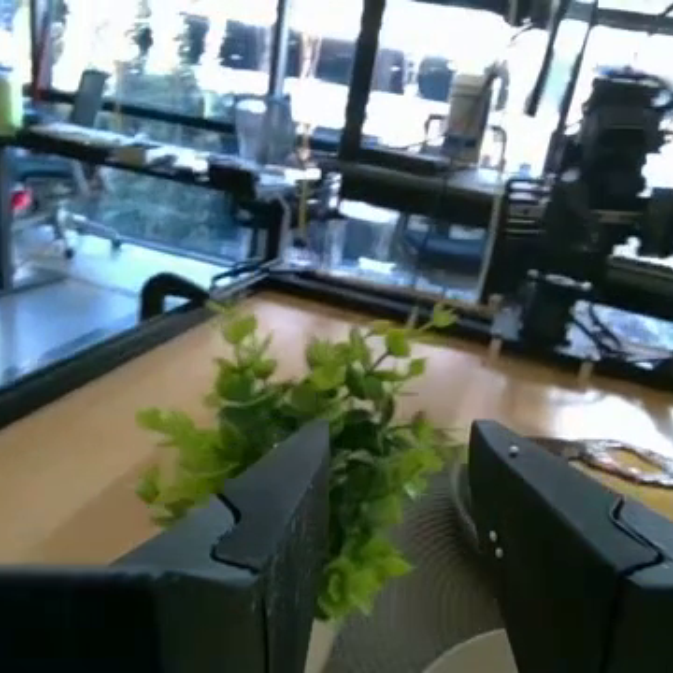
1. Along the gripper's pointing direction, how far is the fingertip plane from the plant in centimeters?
10.4 centimeters
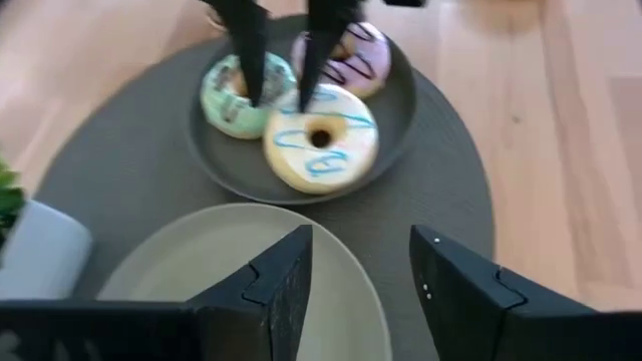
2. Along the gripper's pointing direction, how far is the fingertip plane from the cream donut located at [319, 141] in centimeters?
15.5 centimeters
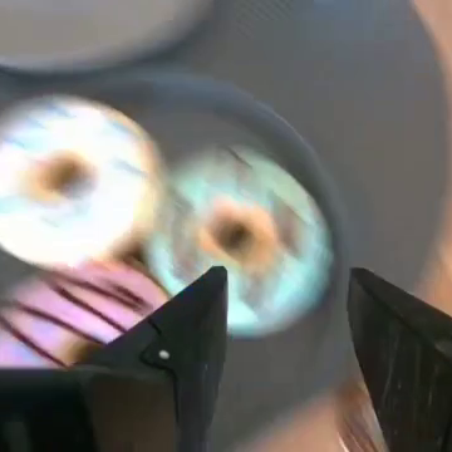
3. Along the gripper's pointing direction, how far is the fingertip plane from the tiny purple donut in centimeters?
4.5 centimeters
